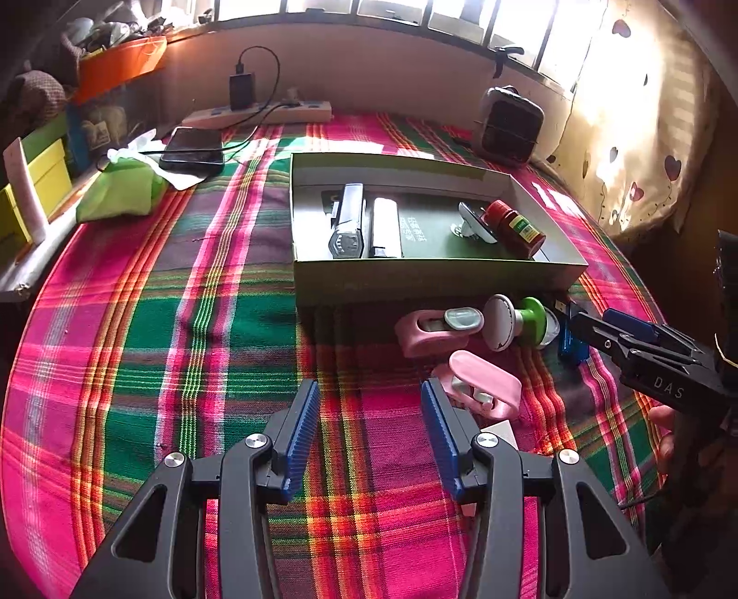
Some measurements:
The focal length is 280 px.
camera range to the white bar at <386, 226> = 8.1 inches
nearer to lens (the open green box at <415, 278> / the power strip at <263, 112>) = the open green box
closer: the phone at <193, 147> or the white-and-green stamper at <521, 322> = the white-and-green stamper
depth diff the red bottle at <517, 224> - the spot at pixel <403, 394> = 3.0 inches
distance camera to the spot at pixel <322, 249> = 7.6 inches
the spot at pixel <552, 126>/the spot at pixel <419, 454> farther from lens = the spot at pixel <552, 126>
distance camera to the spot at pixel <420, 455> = 4.9 inches
